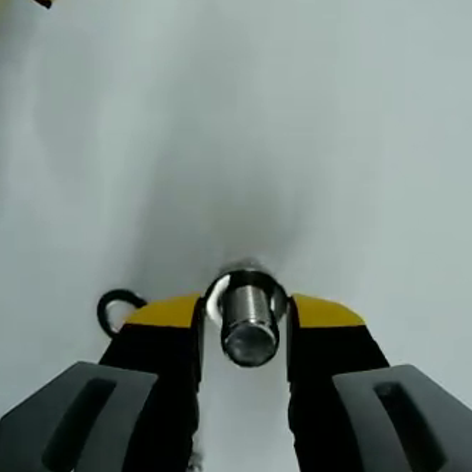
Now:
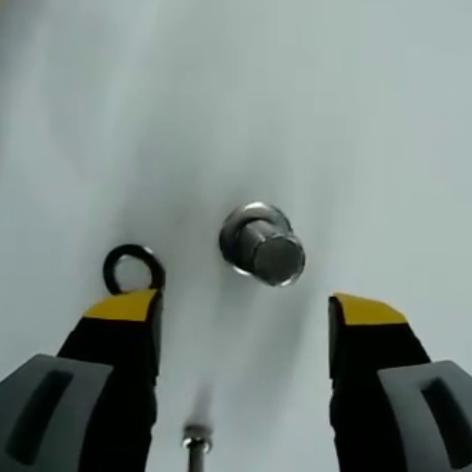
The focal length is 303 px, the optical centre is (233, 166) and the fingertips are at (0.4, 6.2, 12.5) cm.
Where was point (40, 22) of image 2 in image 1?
[33, 50]
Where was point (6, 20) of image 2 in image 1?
out of view
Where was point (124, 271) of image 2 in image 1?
[115, 312]
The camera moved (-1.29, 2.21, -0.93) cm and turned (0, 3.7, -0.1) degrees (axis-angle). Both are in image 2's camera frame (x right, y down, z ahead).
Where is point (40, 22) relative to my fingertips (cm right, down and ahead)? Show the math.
Match in image 1: (33, 50)
Lens distortion: significant, but it mostly cancels in the depth
Without the rotation = (33, 50) rotated by (0, -3.7, 0.1) degrees = (4, 44)
Parallax in x = 4 - 40 = -36 px
Pixels from centre = 4 - 233 = -229 px
Depth = (focal length · move right - pixels from centre · move ahead) / parallax = (303 · (-1.29) - (-229) · (-0.93)) / (-36) = (-390.87 - 212.97) / (-36) = -603.84 / (-36) = 16.8 cm
Right of the camera ≈ -13.9 cm
Down from the camera ≈ -10.4 cm
From the fingertips = (right, down, depth) - fingertips = (-13.9, -10.4, 16.8) - (0.4, 6.2, 12.5) = (-14.3, -16.6, 4.3) cm
Between the fingers? no
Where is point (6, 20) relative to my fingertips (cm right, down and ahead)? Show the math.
Match in image 1: out of view, so can't triangulate
Estimated depth ≈ 16.7 cm
Right of the camera ≈ -17.8 cm
Down from the camera ≈ -11.4 cm
From the fingertips = (right, down, depth) - fingertips = (-17.8, -11.4, 16.7) - (0.4, 6.2, 12.5) = (-18.2, -17.6, 4.2) cm
Between the fingers? no
